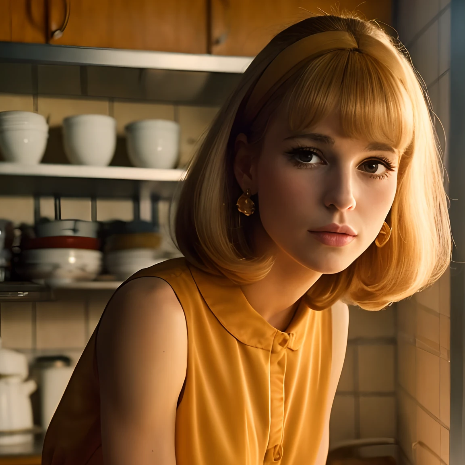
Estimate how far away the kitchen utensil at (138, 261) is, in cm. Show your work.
Edge pixels: (105, 268), (165, 258)
Actual size ≈ 12.0 cm
Size in the image = sqrt((165 - 105)^2 + (268 - 258)^2) = 61 px
Focal length ≈ 740 px
Distance from the camera = focal length * actual size / size in the image = 740 * 12.0 / 61 = 145.6 cm
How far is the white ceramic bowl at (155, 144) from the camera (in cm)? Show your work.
Edge pixels: (126, 144), (178, 144)
Actual size ≈ 9.8 cm
Size in the image = 178 - 126 = 52 px
Distance from the camera = focal length * actual size / size in the image = 740 * 9.8 / 52 = 139.5 cm
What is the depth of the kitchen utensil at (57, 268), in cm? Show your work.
Edge pixels: (23, 267), (102, 264)
Actual size ≈ 15.2 cm
Size in the image = sqrt((102 - 23)^2 + (267 - 264)^2) = 79 px
Distance from the camera = focal length * actual size / size in the image = 740 * 15.2 / 79 = 142.4 cm
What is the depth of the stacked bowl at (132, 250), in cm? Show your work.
Edge pixels: (122, 220), (122, 280)
Actual size ≈ 11.9 cm
Size in the image = 280 - 220 = 60 px
Distance from the camera = focal length * actual size / size in the image = 740 * 11.9 / 60 = 146.8 cm
